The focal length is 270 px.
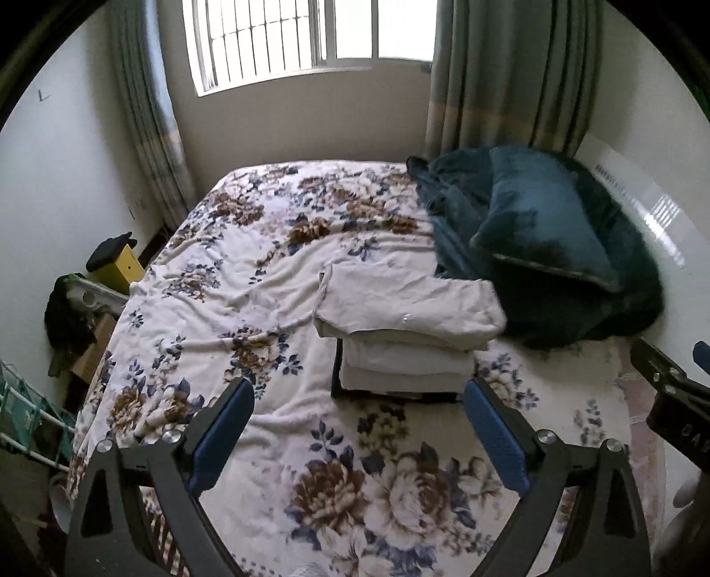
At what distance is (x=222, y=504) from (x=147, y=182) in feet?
7.084

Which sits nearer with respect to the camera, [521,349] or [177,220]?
[521,349]

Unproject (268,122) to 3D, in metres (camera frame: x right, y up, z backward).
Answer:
(-0.508, 1.021, -1.301)

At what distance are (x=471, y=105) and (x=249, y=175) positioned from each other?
44.86 inches

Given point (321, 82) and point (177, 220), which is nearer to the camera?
point (321, 82)

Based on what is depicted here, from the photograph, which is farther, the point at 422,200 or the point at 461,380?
the point at 422,200

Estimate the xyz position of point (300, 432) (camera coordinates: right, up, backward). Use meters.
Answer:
(-0.106, -0.255, -0.471)

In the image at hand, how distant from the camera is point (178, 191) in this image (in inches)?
60.10

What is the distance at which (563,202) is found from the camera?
55.4cm

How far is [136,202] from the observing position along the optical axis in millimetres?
1432

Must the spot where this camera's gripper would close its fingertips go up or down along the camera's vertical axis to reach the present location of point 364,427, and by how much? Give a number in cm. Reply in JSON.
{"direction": "down", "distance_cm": 21.3}

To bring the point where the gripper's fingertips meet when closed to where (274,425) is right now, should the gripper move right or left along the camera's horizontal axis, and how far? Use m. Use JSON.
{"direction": "left", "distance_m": 0.157}

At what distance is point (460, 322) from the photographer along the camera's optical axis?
1.356 feet

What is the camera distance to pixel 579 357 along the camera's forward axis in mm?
556

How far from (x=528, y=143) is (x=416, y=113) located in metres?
0.607

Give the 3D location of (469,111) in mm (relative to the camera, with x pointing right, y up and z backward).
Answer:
(532, 876, -987)

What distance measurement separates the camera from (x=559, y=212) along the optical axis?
1.735 ft

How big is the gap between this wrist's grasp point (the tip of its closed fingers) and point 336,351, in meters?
0.413

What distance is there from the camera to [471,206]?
726mm

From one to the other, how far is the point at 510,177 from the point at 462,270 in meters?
0.342

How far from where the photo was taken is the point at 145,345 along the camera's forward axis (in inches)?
22.95

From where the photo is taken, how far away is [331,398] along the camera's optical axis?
0.519 meters

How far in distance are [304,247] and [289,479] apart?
618mm

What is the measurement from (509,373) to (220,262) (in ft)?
2.832

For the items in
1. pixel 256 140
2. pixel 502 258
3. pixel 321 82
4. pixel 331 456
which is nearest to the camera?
pixel 331 456

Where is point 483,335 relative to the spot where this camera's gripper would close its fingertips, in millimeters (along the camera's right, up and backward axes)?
(203, -26, -272)

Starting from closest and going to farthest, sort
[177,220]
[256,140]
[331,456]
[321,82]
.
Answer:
[331,456] < [321,82] < [256,140] < [177,220]
